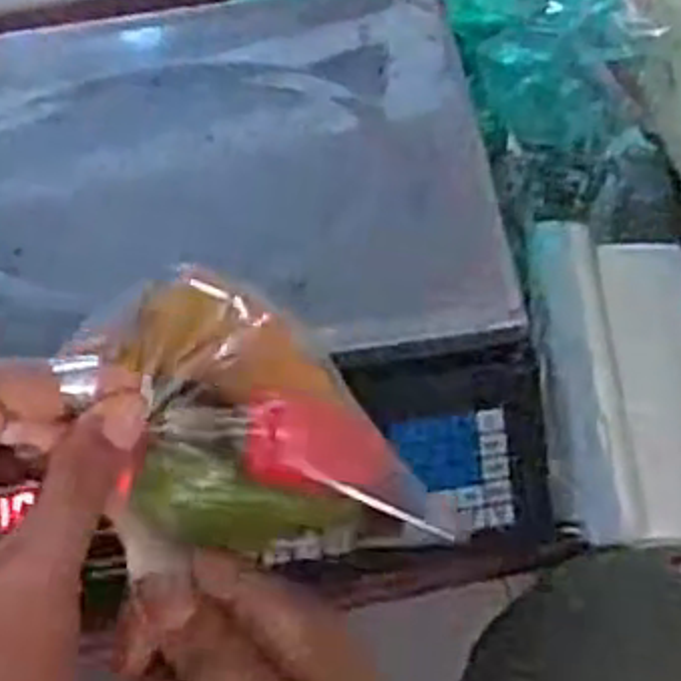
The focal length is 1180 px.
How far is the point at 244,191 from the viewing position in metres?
0.63

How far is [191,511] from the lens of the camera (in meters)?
0.37

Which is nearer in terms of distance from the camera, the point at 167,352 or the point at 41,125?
the point at 167,352

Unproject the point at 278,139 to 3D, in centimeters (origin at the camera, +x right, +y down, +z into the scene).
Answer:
(-3.4, -11.0, 63.8)

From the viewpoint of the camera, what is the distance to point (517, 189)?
0.71 m

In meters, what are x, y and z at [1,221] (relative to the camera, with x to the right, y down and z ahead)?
(-0.176, -0.061, 0.605)

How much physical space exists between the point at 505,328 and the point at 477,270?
43 mm

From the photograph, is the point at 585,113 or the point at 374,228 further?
the point at 585,113

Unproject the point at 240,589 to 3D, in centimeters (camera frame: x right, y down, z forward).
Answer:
(-3.1, 7.5, 36.8)

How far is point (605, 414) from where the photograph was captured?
2.207ft

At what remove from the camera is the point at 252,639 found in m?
0.36

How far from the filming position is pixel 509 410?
60.7 centimetres

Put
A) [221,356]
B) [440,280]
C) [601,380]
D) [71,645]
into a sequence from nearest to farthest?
[71,645]
[221,356]
[440,280]
[601,380]

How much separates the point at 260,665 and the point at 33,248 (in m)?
0.31

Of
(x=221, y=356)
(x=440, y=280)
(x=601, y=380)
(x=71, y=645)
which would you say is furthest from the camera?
(x=601, y=380)

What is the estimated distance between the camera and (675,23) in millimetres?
670

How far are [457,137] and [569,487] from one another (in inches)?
7.92

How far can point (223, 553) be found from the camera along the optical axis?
36.9cm

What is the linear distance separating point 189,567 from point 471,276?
0.28 meters

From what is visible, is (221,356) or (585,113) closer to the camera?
(221,356)

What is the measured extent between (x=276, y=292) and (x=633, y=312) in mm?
221

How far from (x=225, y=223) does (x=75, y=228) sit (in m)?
0.08

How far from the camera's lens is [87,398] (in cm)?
35.5
